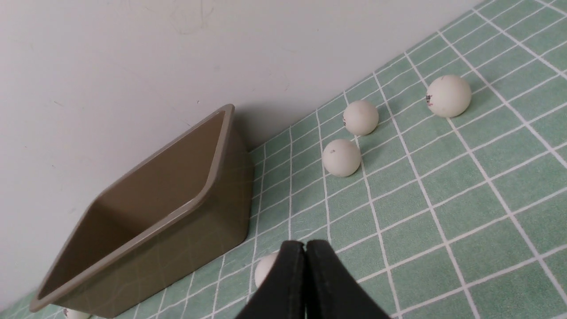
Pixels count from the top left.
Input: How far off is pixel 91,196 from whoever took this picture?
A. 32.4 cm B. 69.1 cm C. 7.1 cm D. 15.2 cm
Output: B.
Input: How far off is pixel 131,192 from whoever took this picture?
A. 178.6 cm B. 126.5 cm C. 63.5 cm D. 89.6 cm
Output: C.
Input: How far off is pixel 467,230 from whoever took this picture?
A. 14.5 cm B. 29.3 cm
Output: B.
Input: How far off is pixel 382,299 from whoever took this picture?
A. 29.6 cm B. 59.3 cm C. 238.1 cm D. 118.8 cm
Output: A.
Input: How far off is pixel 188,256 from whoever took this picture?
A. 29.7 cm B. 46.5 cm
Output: B.
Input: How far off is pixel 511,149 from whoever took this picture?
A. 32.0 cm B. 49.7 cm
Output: A.
